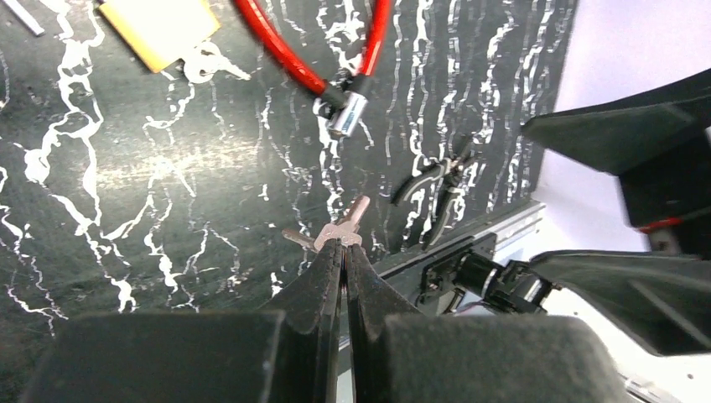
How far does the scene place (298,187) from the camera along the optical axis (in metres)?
0.354

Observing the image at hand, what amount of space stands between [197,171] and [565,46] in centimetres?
65.2

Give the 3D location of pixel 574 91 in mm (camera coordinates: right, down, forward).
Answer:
(418, -210, 663)

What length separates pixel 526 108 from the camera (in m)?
0.606

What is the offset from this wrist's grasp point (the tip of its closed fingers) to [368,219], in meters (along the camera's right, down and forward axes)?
(0.026, 0.000, 0.285)

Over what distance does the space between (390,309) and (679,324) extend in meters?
0.165

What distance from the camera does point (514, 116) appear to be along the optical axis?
0.584m

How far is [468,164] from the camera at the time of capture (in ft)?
1.737

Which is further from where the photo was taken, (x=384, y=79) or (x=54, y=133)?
(x=384, y=79)

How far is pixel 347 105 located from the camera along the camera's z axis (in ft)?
1.109

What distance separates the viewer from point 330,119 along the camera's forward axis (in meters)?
0.352

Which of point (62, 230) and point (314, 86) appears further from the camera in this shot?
point (314, 86)

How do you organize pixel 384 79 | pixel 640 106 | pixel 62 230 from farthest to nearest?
pixel 384 79
pixel 62 230
pixel 640 106

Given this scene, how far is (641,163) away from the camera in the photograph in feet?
0.705

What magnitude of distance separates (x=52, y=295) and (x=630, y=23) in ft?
2.707

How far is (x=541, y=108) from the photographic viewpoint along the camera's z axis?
2.094 feet

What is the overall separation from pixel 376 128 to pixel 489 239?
368 mm

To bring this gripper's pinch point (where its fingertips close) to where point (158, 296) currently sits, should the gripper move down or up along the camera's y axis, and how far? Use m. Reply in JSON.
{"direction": "down", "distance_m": 0.058}

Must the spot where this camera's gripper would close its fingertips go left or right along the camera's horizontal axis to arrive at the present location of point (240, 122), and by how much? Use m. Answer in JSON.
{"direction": "left", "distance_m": 0.087}

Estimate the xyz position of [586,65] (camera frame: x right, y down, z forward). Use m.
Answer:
(0.426, -0.249, 0.642)

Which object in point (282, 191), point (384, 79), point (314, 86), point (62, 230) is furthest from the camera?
point (384, 79)

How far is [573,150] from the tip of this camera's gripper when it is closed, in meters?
0.160

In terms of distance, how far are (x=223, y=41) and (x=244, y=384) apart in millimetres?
288

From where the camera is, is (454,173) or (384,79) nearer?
(384,79)

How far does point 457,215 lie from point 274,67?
0.374 meters

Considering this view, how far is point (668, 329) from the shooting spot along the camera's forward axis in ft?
0.542

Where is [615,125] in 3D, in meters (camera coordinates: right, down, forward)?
(0.146, -0.043, 0.195)
